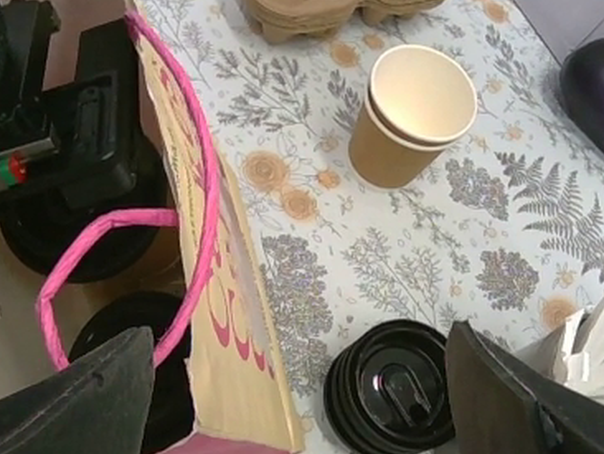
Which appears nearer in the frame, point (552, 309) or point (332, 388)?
point (332, 388)

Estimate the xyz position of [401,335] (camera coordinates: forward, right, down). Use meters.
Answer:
(0.453, 0.070, 0.077)

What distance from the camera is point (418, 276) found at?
0.546m

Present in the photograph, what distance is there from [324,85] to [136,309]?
0.331m

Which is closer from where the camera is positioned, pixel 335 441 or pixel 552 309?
pixel 335 441

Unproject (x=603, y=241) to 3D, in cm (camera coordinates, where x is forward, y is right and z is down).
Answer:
(61.2, 28.6, 1.4)

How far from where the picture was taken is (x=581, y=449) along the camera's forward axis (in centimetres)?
7.8

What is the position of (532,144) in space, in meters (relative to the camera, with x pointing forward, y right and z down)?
(0.645, 0.228, -0.081)

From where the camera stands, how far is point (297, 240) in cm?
53.4

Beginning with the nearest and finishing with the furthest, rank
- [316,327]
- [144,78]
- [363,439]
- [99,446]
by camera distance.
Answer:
[99,446] → [144,78] → [363,439] → [316,327]

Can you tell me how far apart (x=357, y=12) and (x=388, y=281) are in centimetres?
29.3

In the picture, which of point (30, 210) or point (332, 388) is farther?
point (332, 388)

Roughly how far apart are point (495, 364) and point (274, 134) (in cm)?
47.5

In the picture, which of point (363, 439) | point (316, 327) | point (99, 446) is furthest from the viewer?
point (316, 327)

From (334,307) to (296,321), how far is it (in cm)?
3.4

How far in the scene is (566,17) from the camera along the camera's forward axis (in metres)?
0.709

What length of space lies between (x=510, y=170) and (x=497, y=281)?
0.121m

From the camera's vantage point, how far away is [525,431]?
0.095 meters

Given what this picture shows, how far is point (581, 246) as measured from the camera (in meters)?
0.603

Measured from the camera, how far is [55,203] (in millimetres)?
315

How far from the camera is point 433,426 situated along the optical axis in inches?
16.94

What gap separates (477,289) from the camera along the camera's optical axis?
1.819ft

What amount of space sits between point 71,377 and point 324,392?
0.367 meters
